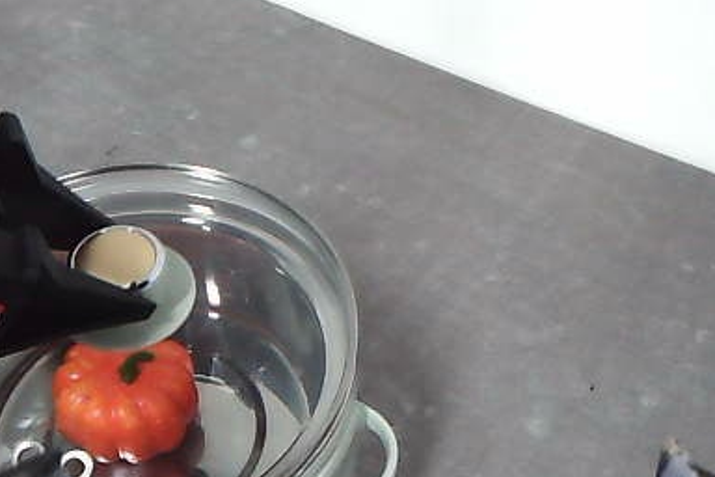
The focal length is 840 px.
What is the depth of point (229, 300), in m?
0.54
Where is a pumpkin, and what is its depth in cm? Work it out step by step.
Location: (123, 405)
Endpoints: (55, 403), (196, 400)
Size in the image = √((196 − 55)² + (403 − 400)²) = 141 px
Physical size ≈ 7.8 cm
Depth = focal length × physical size ÷ size in the image = 840 × 7.8 ÷ 141 = 46.5 cm
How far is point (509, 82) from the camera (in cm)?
83.0
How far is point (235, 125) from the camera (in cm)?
77.6
